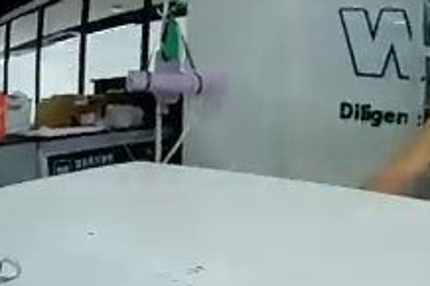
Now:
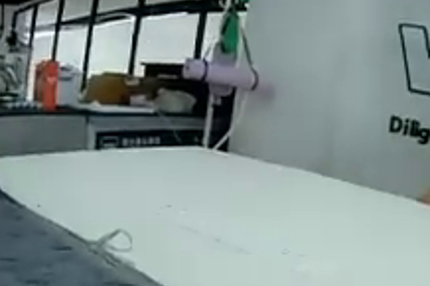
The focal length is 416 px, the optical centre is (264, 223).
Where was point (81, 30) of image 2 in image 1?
[30, 54]
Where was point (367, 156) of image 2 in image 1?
[321, 146]
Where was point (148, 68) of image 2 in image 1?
[98, 84]
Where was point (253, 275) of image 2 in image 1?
out of view
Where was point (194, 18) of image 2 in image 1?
[137, 29]
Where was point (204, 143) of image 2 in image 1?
[155, 154]
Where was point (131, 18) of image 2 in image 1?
[76, 37]
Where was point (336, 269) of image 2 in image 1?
[248, 285]
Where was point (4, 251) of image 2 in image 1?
out of view
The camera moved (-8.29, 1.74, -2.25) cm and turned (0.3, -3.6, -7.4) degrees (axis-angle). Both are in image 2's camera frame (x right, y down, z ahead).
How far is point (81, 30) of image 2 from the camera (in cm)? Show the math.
In image 1: (30, 54)
Lens distortion: too large to triangulate
Depth by eye: about 510.6 cm
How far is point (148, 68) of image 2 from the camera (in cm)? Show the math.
In image 1: (98, 84)
Lens distortion: too large to triangulate
Depth by eye: about 428.9 cm
